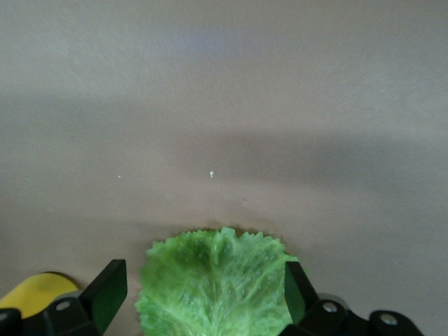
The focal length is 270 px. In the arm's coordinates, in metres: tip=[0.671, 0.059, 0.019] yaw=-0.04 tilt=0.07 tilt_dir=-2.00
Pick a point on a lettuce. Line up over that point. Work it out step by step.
Lettuce: at (212, 283)
Going straight down, the gripper lands at: (209, 259)
Error right in the image: about 0.002 m
Error up in the image: about -0.015 m
Image right, in the arm's axes = (cos(yaw), sin(yaw)) = (cos(-0.04), sin(-0.04)) = (0.999, -0.040)
Image up, in the arm's axes = (-sin(yaw), cos(yaw)) = (0.040, 0.999)
Move = error right * image right + error up * image up = 0.002 * (0.999, -0.040) + (-0.015) * (0.040, 0.999) = (0.001, -0.015) m
Goal = tip + move = (0.671, 0.059) + (0.001, -0.015) = (0.672, 0.044) m
Distance to move = sqrt(0.001^2 + (-0.015)^2) = 0.015 m
Lined up to begin with (within 0.02 m)? 0.015 < 0.02, so yes
